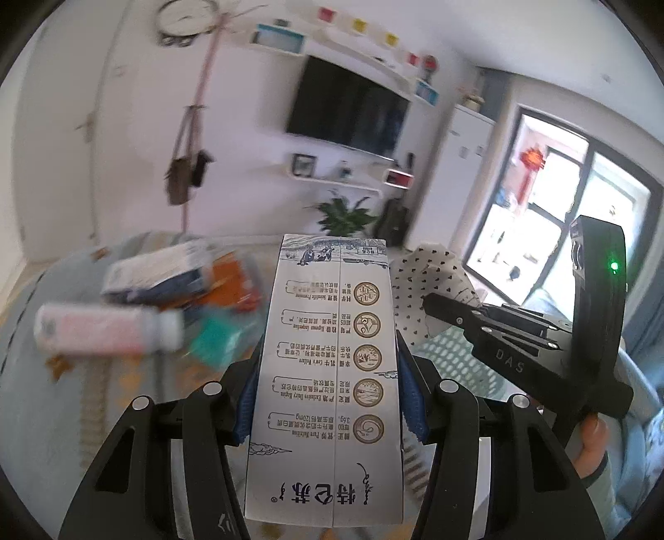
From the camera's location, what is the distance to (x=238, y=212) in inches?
69.02

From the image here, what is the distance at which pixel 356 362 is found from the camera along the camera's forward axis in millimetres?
94

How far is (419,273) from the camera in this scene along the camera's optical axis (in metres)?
0.180

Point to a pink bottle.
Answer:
(103, 334)

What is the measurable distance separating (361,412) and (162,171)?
1759 mm

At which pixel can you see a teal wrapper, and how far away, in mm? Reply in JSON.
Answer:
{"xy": [216, 341], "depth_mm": 227}

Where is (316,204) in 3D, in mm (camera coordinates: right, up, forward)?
(-122, 581, 2067)

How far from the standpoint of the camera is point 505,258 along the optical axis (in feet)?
10.050

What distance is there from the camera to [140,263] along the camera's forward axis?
23.1 centimetres

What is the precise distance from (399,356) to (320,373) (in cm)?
3.3

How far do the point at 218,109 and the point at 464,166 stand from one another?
2.185 metres

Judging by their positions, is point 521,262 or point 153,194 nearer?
point 153,194

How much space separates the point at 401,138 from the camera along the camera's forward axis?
2084mm

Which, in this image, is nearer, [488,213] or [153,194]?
[153,194]

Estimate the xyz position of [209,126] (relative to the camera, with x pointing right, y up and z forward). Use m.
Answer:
(-0.768, 0.939, 1.285)

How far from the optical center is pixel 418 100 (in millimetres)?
1886

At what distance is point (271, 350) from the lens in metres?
0.097

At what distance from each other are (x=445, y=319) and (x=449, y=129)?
2.529m
